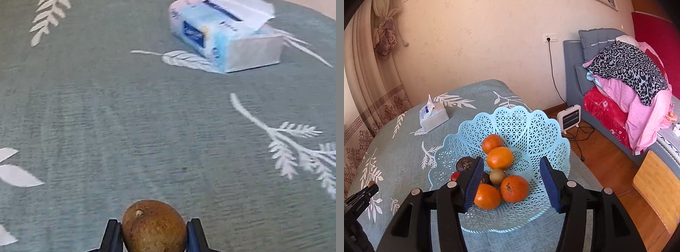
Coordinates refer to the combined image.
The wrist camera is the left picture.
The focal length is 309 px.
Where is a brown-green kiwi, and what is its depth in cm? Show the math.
Position in the image: (153, 239)
Endpoints: (122, 233), (186, 233)
Size in the image = 186 − 122 = 64 px
Physical size ≈ 2.4 cm
Depth = focal length × physical size / size in the image = 309 × 2.4 / 64 = 11.6 cm
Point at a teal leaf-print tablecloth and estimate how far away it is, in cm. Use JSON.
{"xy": [67, 130], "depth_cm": 25.0}
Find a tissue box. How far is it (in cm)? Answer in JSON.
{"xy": [225, 35], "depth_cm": 30.1}
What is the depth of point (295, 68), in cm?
35.0
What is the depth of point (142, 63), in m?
0.328
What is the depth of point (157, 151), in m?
0.239
